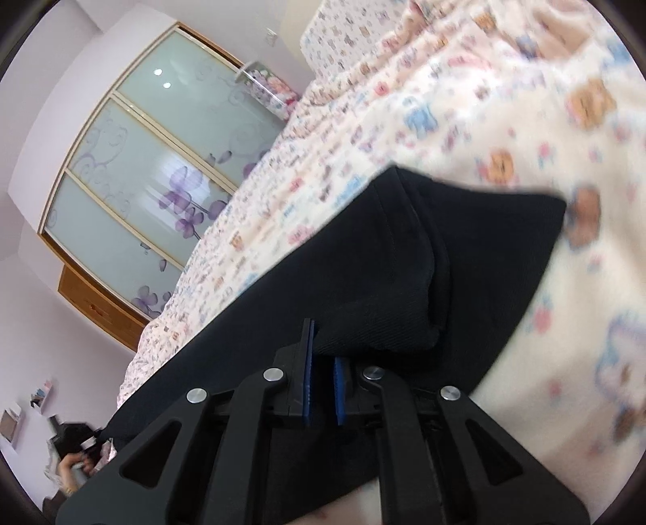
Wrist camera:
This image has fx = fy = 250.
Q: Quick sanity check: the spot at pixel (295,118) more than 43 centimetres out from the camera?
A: Yes
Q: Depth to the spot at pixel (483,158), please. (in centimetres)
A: 11.2 centimetres
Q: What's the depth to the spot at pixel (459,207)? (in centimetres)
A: 10.9 centimetres
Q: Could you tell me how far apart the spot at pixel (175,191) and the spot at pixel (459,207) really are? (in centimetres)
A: 221.0 centimetres
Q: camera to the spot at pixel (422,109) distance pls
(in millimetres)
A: 189 millimetres
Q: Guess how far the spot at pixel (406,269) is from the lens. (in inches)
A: 4.5 inches
